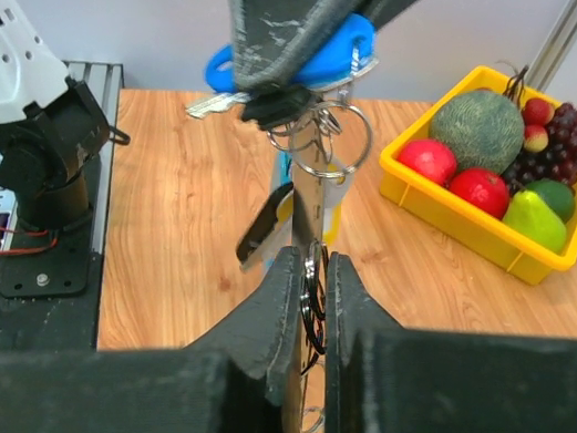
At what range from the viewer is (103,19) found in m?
0.670

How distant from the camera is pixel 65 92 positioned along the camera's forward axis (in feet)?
1.328

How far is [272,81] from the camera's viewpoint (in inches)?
4.51

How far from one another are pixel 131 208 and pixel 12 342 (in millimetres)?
180

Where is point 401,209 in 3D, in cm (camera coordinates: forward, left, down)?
(60.1, -14.5, -0.9)

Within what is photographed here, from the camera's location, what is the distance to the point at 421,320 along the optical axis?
489mm

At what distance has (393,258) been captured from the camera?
0.541m

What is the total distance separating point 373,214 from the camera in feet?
1.924

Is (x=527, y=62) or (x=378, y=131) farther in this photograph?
(x=527, y=62)

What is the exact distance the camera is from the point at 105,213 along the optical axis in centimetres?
52.1

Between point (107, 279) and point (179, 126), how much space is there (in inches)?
10.07

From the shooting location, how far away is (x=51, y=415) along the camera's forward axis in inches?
1.29

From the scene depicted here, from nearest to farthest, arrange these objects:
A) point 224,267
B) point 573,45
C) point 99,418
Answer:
point 99,418 < point 224,267 < point 573,45

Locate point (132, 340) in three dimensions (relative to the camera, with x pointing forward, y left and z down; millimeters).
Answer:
(428, 137, 109)

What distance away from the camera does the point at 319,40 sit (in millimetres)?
118

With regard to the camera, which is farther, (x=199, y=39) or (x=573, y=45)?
(x=573, y=45)

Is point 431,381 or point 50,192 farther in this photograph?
point 50,192

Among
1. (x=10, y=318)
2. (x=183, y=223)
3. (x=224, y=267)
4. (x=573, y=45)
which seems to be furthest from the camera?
(x=573, y=45)

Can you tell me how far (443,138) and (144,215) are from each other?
1.235 ft

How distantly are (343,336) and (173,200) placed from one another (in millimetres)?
489

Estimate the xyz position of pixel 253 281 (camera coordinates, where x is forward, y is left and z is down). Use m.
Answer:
(0.490, 0.035, 0.067)

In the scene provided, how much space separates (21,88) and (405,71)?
0.608 m

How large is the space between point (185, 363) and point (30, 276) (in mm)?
466
